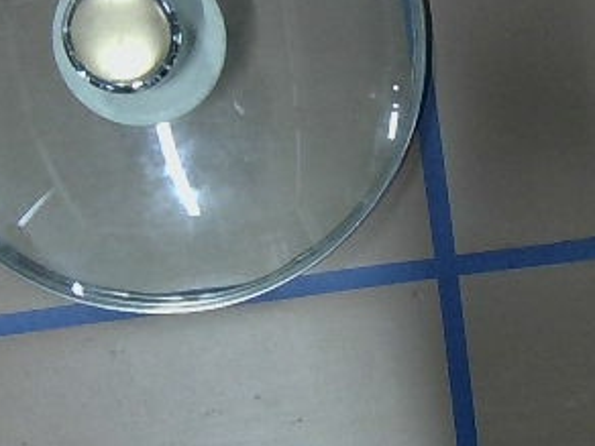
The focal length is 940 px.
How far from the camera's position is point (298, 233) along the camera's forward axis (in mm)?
437

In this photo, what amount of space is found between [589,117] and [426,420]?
0.161m

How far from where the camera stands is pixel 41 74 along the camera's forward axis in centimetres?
44.1

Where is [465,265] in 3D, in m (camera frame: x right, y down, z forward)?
(0.078, 0.020, 0.431)

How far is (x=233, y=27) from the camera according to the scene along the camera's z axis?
42.9cm

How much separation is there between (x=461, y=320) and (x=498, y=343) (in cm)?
2.0

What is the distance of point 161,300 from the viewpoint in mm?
446

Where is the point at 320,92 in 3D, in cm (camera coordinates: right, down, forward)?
(1.1, -5.9, 42.8)

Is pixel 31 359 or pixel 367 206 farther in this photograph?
pixel 31 359

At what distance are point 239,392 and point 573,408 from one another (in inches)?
6.24

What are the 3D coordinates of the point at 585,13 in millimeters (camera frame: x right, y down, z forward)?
(129, -94, 412)

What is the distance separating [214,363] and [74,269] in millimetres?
77

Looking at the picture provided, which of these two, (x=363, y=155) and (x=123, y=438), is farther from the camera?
(x=123, y=438)

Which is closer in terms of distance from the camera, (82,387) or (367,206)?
(367,206)

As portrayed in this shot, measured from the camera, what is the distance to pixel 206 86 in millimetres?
397

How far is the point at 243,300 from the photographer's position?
43.7 centimetres

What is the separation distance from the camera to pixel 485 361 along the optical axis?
0.435m

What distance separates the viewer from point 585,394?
1.417 ft

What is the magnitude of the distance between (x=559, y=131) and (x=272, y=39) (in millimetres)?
136

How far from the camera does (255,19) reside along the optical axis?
42.8 cm

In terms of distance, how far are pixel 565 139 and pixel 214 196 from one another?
0.531 feet
